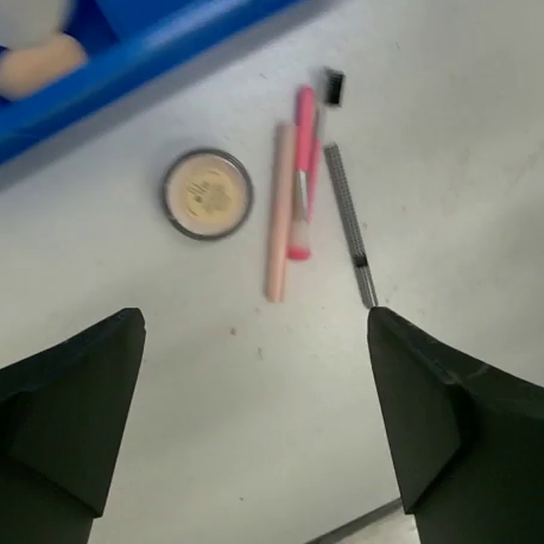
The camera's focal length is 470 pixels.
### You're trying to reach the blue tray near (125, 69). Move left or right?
left

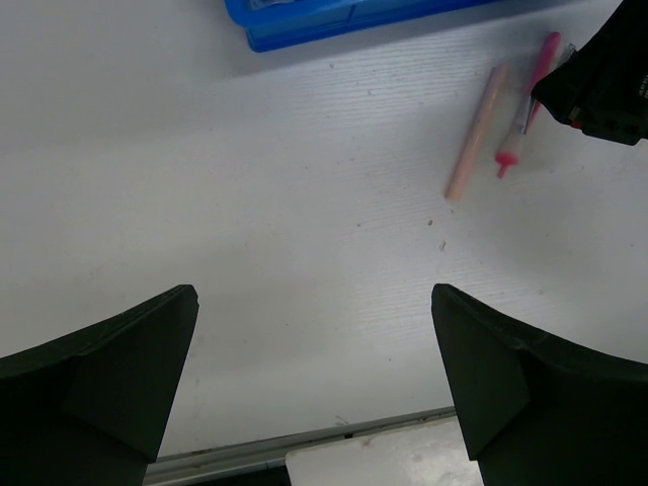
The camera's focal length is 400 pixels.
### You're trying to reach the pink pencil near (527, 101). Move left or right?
right

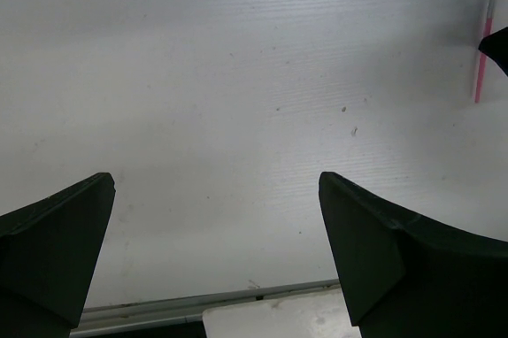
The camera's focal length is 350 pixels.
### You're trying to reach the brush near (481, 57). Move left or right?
right

